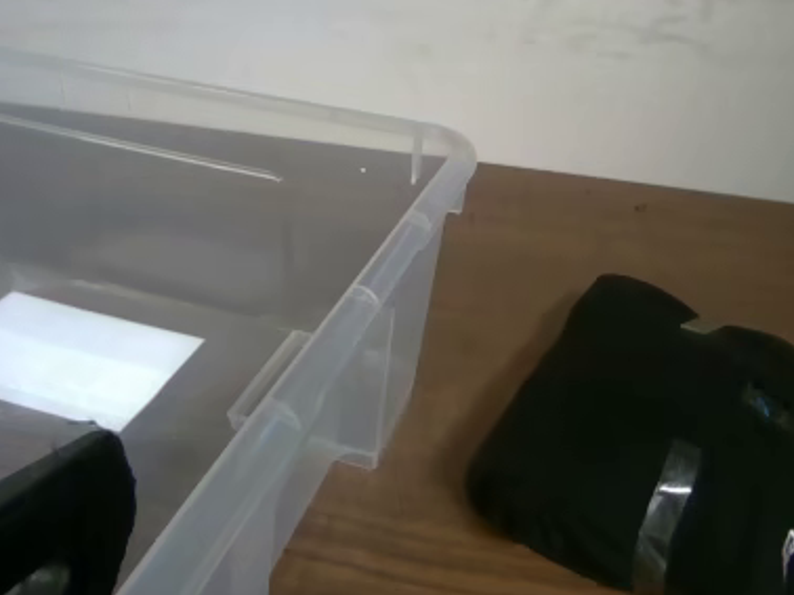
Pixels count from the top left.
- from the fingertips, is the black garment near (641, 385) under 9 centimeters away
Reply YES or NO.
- NO.
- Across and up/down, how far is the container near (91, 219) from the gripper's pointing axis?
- In the end effector's frame, pointing the fingers straight at the container near (91, 219) calls for a shift of 22 centimeters to the left and 10 centimeters down.
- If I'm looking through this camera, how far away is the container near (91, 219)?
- From where the picture was taken, the container near (91, 219) is about 41 centimeters away.
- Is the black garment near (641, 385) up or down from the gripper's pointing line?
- In the gripper frame, pointing straight at the black garment near (641, 385) requires the gripper to move down.
